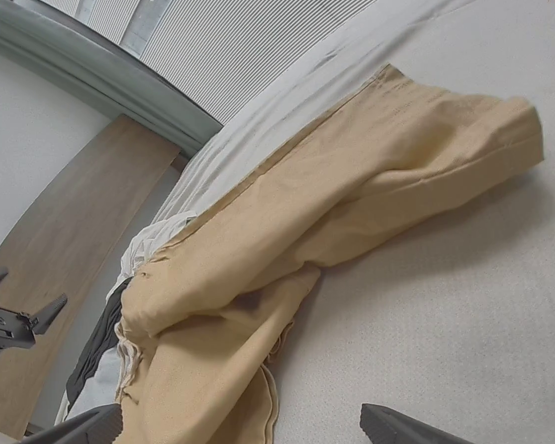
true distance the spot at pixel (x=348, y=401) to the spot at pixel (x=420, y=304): 5 cm.
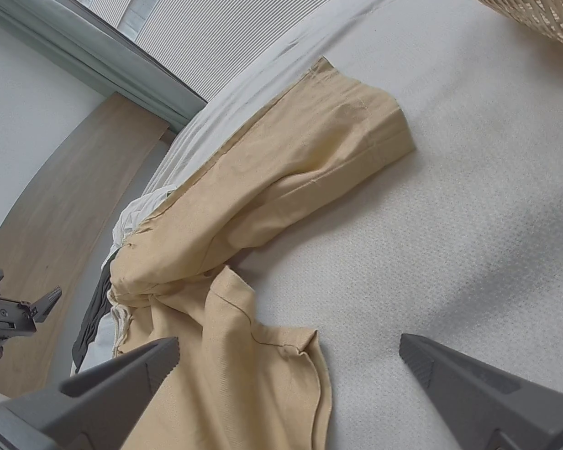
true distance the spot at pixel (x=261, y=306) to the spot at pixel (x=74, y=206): 109 cm.
